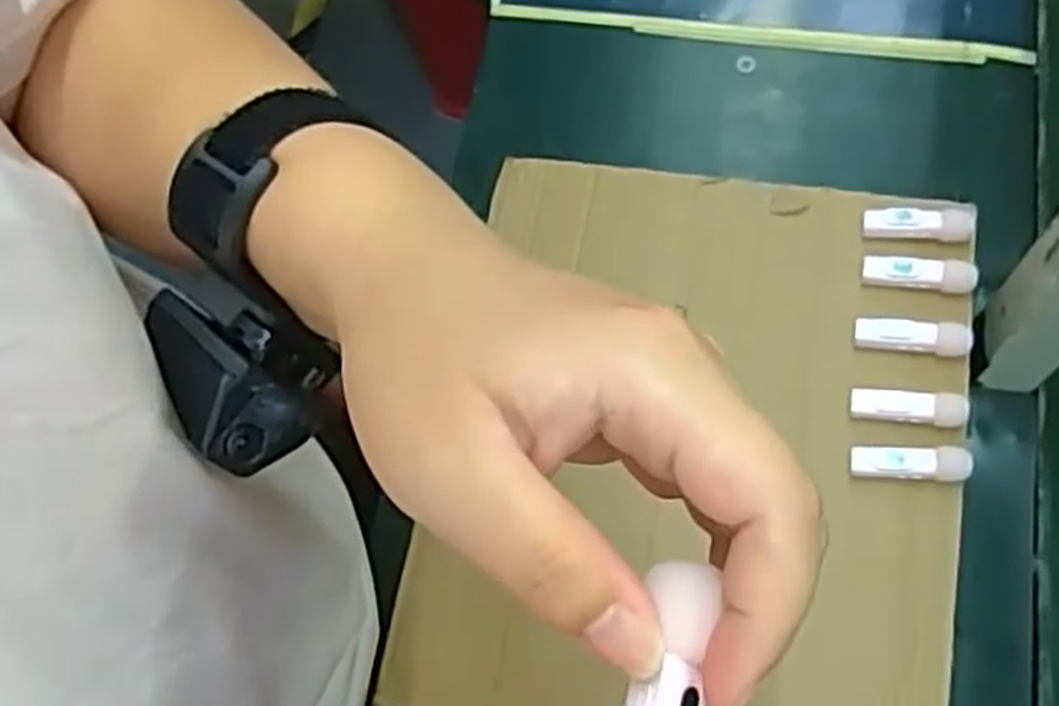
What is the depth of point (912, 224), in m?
0.595
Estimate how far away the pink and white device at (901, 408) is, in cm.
56.4
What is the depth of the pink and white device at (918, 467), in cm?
55.4
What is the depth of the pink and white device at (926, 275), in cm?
59.2
